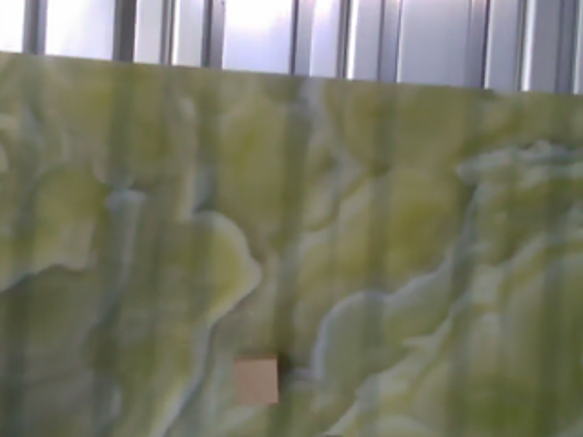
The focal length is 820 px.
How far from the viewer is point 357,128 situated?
1.228 feet

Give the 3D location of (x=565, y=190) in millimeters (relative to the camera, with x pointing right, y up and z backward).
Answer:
(125, 13, -374)

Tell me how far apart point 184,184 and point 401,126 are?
10.2cm

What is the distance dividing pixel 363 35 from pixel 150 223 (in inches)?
5.11

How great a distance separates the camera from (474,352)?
1.223 feet

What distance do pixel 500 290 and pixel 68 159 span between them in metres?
0.205

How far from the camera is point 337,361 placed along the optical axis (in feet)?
1.224

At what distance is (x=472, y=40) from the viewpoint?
1.238 feet

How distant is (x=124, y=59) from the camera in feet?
1.238

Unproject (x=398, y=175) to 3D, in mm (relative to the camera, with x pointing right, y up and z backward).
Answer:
(49, 19, -374)

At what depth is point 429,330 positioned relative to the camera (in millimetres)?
373

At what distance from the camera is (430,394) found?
0.373 meters

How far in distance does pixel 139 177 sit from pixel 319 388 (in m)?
0.126

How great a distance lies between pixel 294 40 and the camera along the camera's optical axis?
37.7 centimetres

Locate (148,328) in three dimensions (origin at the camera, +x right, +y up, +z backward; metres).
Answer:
(-0.065, -0.050, -0.373)

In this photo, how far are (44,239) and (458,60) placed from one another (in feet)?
0.673

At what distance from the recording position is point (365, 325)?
37.3 cm

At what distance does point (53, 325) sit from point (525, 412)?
21.8cm
